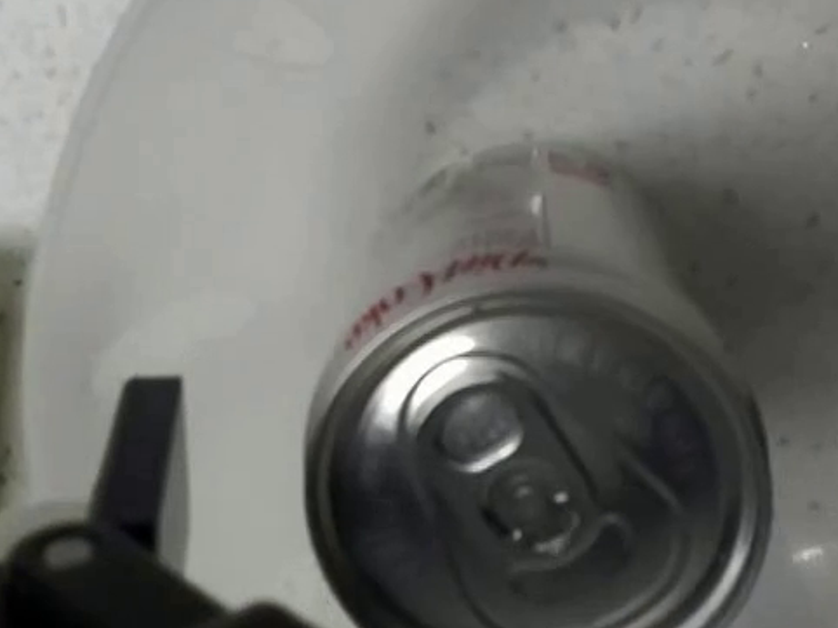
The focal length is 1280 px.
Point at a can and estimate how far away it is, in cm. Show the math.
Location: (536, 432)
Edge pixels: (316, 551), (714, 337)
Size in the image = √((714 - 316)² + (551 - 337)²) = 452 px
Physical size ≈ 5.6 cm
Depth = focal length × physical size / size in the image = 1280 × 5.6 / 452 = 15.9 cm
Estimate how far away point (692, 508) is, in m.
0.155
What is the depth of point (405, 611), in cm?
16.3
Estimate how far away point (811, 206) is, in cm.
24.2
